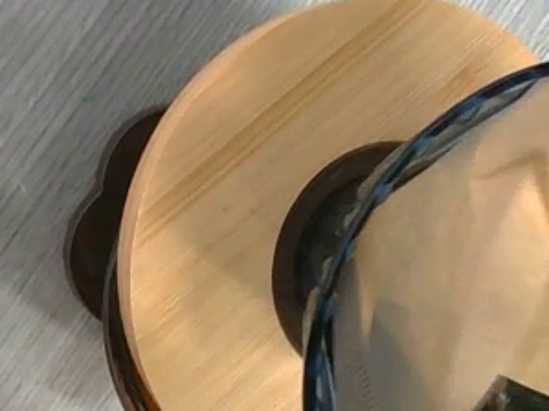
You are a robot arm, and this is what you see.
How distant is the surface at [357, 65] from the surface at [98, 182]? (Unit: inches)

4.2 in

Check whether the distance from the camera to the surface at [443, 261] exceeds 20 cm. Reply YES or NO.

NO

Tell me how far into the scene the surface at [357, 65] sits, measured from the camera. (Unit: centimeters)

17.5 cm

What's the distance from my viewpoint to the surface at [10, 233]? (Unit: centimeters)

24.0 cm

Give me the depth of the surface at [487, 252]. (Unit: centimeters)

10.1 cm

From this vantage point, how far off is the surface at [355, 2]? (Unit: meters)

0.173 m

